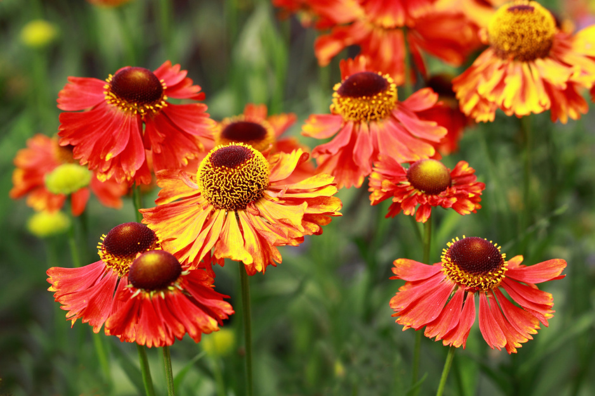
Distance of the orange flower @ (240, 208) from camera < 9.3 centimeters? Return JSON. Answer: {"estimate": false}
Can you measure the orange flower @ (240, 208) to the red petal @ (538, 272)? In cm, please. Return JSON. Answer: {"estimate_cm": 8}
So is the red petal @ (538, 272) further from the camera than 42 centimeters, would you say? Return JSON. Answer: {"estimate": false}
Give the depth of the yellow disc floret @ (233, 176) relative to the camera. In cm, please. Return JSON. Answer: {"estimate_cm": 22}
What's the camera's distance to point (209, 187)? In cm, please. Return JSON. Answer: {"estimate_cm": 23}
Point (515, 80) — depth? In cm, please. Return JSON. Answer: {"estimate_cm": 28}
